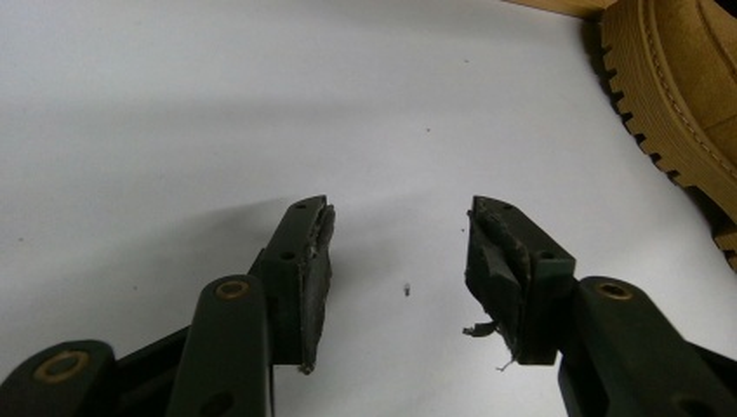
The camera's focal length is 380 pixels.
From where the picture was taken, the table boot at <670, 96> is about 10 inches away.
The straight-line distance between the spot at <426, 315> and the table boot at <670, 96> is 9 inches.
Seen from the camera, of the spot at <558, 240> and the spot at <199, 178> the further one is the spot at <558, 240>.
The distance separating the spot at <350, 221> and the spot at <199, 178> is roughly 2 inches.
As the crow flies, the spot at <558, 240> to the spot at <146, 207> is 7 inches.
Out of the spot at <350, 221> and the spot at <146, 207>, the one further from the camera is the spot at <350, 221>.
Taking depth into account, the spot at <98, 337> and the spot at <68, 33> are 4 inches apart.
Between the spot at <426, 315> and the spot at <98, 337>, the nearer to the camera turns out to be the spot at <98, 337>.
